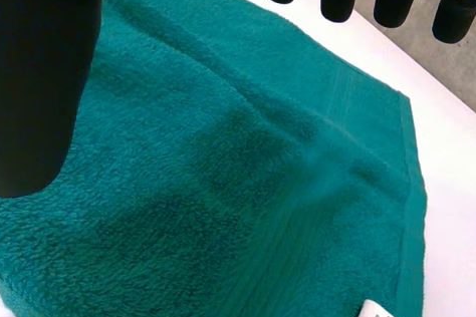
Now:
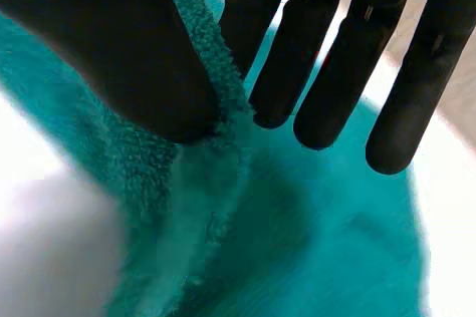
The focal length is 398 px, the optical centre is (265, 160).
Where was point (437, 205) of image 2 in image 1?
[436, 161]
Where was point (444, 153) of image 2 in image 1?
[446, 119]
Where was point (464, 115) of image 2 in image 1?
[467, 83]
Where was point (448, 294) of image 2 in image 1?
[443, 231]
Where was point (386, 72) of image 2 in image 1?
[387, 50]
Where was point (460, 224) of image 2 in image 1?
[460, 177]
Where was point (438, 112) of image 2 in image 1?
[442, 83]
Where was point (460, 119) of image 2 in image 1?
[464, 88]
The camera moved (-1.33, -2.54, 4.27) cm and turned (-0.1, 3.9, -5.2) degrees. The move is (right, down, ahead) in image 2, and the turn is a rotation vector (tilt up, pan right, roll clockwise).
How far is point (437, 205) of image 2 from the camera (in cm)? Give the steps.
Same point in image 1: (436, 161)
Lens distortion: small
Without the rotation = (436, 161) rotated by (0.1, -3.9, 5.2) degrees = (404, 174)
Shift in x = 404 - 437 = -33 px
Pixels from centre = 404 - 265 = 139 px
Depth = (focal length × move right - pixels from centre × move ahead) / shift = (398 × (-1.33) - 139 × 4.27) / (-33) = (-529.34 - 593.53) / (-33) = -1122.87 / (-33) = 34.0 cm
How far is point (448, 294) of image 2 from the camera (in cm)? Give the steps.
Same point in image 1: (443, 231)
Lens distortion: small
Without the rotation = (443, 231) rotated by (0.1, -3.9, 5.2) degrees = (405, 243)
Shift in y = 243 - 294 = -51 px
Pixels from centre = 243 - 160 = 83 px
Depth = (focal length × move down - pixels from centre × move ahead) / shift = (398 × (-2.54) - 83 × 4.27) / (-51) = (-1010.92 - 354.41) / (-51) = -1365.33 / (-51) = 26.8 cm
